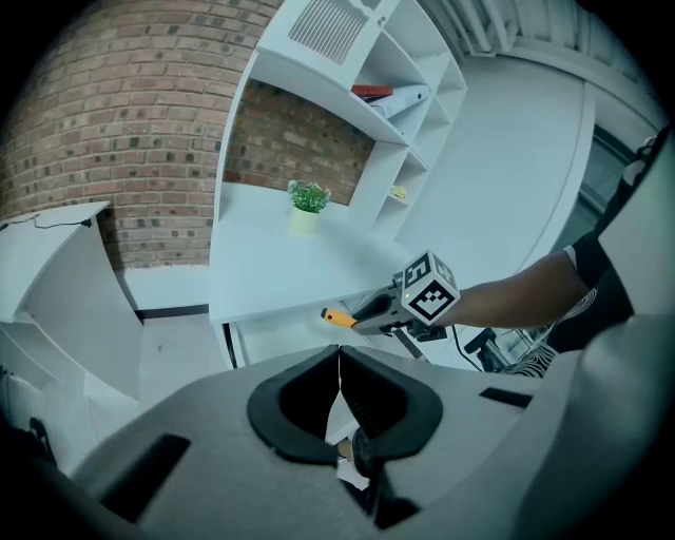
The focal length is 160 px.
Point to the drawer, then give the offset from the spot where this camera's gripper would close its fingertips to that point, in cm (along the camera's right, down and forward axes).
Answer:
[278, 334], offset (-18.3, 14.8, 32.7)

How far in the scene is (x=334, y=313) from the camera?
0.299m

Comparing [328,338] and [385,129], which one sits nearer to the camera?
[328,338]

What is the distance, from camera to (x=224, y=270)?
0.961 feet

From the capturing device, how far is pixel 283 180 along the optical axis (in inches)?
28.80

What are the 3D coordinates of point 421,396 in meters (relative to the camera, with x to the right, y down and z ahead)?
(0.029, 0.045, 0.043)

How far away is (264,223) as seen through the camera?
0.532m

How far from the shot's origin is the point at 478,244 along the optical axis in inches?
33.50

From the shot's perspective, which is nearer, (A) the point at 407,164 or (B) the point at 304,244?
(B) the point at 304,244

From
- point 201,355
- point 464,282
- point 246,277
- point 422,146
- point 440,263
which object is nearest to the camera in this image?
point 440,263

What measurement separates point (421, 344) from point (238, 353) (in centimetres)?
140.3

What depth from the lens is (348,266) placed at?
514mm

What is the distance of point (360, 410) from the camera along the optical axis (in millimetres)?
75

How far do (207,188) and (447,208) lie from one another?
1.430m

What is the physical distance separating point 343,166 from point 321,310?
0.812 metres

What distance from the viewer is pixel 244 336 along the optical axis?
15.03 inches

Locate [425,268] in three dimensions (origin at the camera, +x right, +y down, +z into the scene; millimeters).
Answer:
(123, 2, 208)

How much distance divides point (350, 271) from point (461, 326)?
3.499 feet
